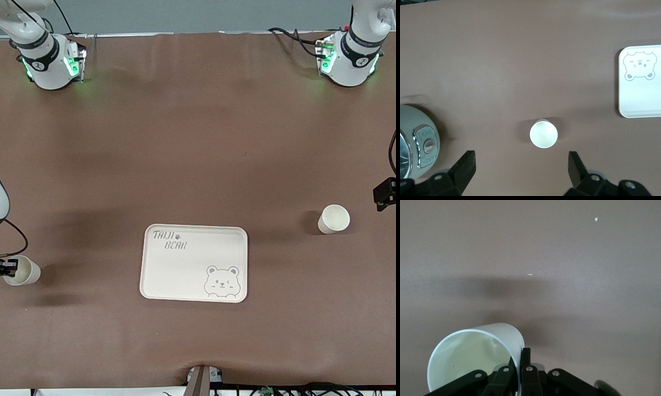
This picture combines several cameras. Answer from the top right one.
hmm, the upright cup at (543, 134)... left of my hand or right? right
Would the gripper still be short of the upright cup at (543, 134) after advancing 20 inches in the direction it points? no
